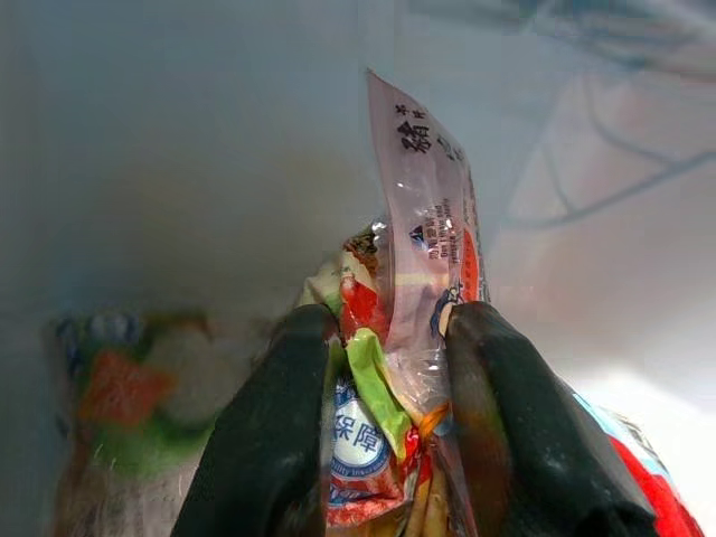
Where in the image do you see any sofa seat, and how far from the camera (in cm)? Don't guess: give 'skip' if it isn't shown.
skip
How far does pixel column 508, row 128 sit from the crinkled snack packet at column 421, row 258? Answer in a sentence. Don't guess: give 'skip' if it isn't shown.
The 3D distance between the crinkled snack packet at column 421, row 258 and pixel column 508, row 128 comes to 21.2 cm.
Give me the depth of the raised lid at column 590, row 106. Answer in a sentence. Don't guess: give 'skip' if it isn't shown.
skip
